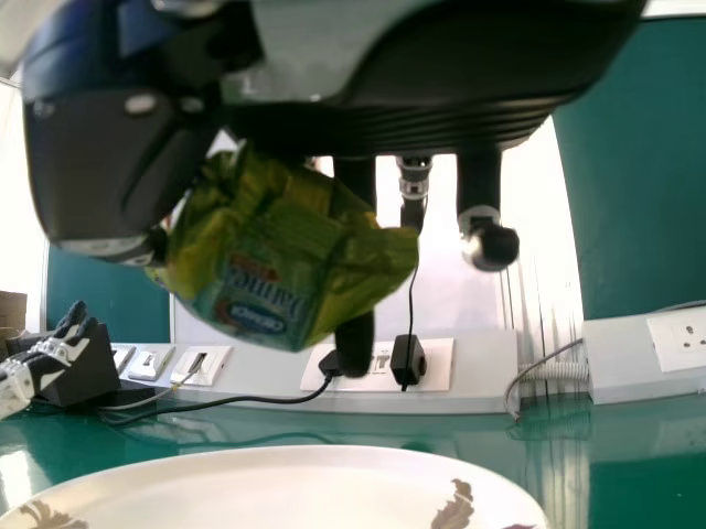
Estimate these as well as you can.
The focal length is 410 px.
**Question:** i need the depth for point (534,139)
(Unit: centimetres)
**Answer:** 60.5

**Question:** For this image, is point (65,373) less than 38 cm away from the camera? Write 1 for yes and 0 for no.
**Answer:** 0

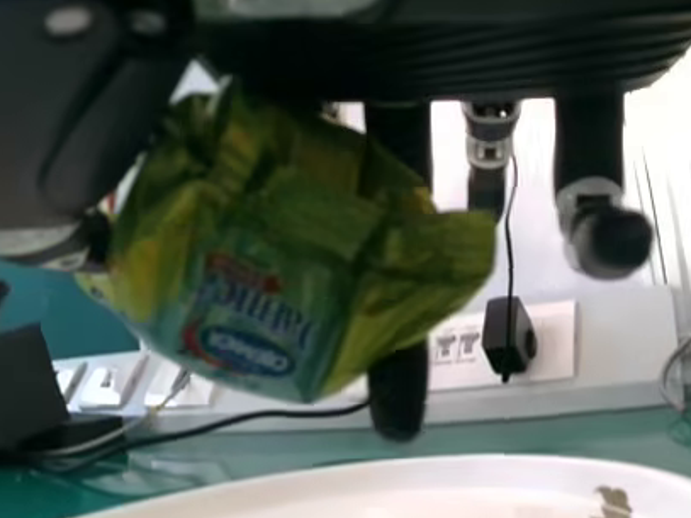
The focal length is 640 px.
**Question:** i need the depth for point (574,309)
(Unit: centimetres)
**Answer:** 56.5

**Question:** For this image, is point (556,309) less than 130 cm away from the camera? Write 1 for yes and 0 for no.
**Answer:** 1

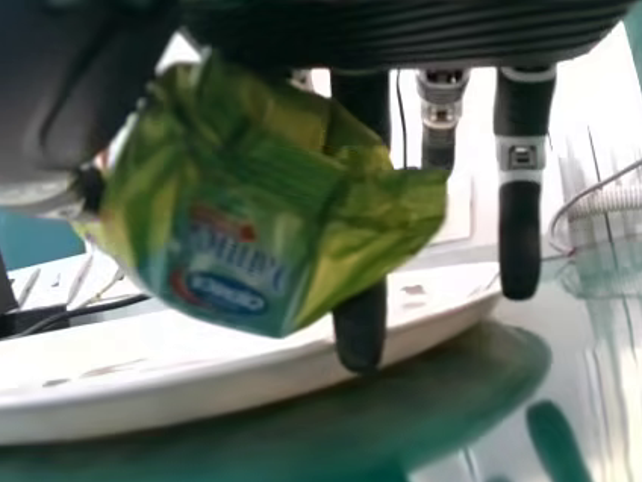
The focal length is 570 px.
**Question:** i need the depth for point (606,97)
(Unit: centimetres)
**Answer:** 53.0

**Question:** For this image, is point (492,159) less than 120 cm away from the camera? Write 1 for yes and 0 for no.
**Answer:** 1

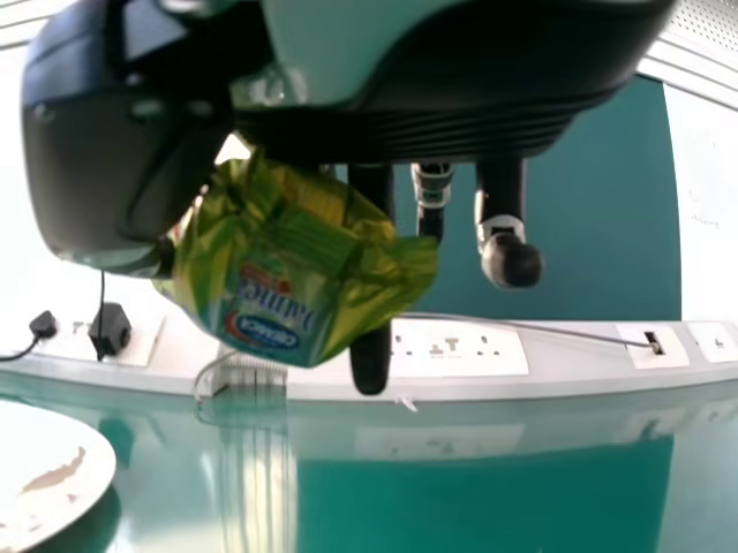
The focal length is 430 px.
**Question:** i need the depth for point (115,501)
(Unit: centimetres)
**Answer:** 21.9

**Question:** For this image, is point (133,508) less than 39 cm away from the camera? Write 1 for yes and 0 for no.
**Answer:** 1

